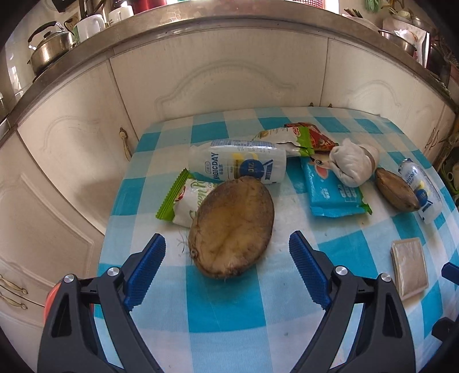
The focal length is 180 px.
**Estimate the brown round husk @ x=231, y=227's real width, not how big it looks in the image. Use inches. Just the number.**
2

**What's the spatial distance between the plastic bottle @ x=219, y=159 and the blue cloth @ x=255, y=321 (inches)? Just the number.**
5

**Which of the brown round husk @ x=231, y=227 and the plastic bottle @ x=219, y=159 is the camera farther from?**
plastic bottle

